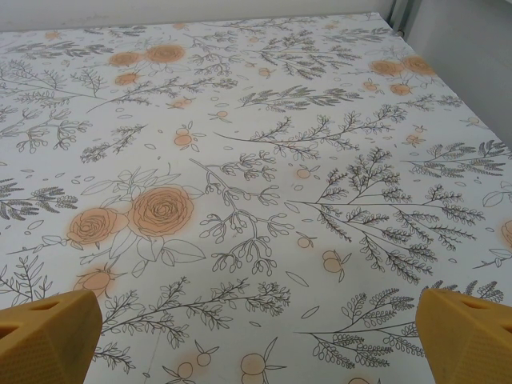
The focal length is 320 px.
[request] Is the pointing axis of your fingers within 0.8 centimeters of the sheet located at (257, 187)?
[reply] No.
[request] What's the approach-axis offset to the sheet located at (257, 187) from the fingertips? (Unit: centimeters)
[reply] 12.1 centimeters.
